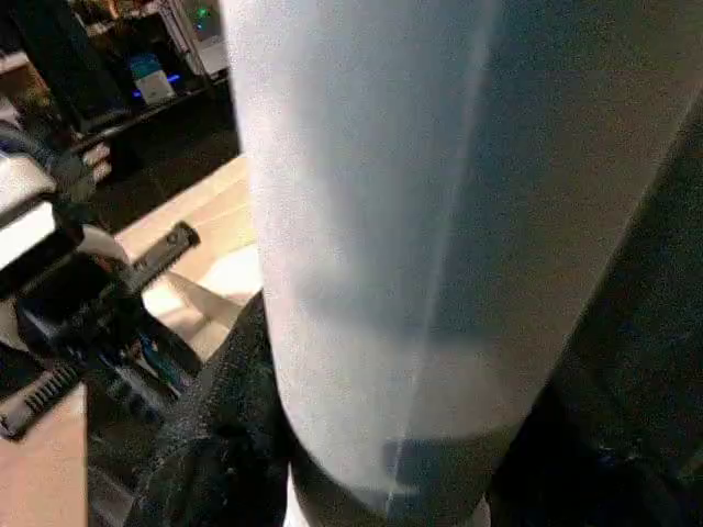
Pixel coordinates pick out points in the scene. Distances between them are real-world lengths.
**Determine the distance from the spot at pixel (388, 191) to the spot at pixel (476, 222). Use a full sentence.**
The distance separating the spot at pixel (388, 191) and the spot at pixel (476, 222) is roughly 9 millimeters.

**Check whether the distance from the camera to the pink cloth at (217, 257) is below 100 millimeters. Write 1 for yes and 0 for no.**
There isn't a pink cloth in this view.

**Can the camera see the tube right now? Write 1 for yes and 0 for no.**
1

